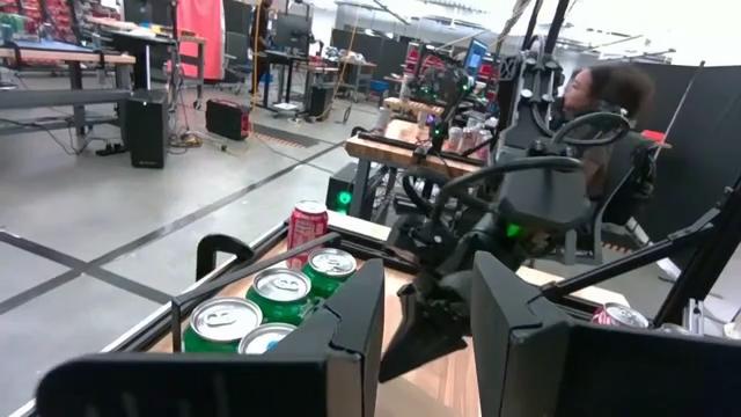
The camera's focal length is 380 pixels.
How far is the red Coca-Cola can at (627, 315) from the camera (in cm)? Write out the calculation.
True span ≈ 6.5 cm
Endpoints: (595, 312), (645, 317)
Span in the image = √((645 − 595)² + (317 − 312)²) = 50 px
Distance from the camera = focal length × true span ÷ span in the image = 380 × 6.5 ÷ 50 = 49.4 cm
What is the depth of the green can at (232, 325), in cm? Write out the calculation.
True span ≈ 5.2 cm
Endpoints: (189, 325), (259, 325)
Span in the image = 259 − 189 = 70 px
Distance from the camera = focal length × true span ÷ span in the image = 380 × 5.2 ÷ 70 = 28.2 cm
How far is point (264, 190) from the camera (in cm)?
329.9
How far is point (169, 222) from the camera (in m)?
2.512
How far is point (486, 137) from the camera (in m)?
1.991
